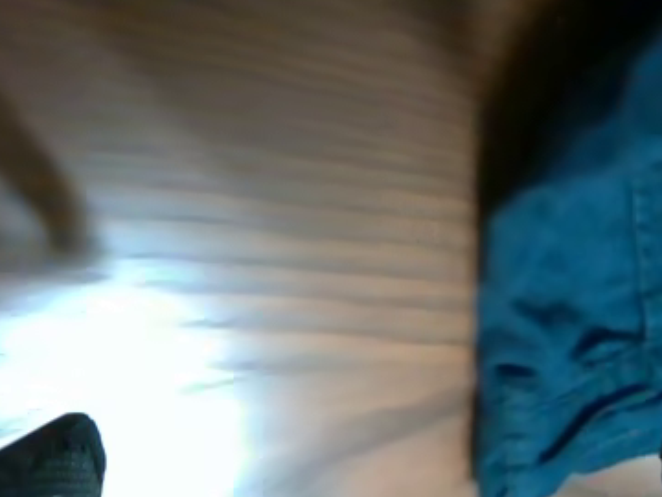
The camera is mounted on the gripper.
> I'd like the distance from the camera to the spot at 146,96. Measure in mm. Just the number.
118
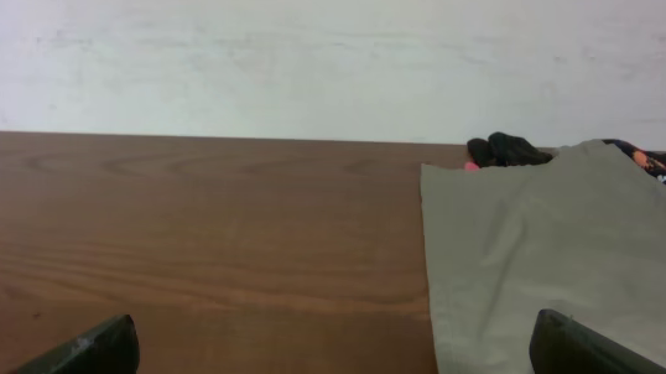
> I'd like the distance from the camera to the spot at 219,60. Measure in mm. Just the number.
562
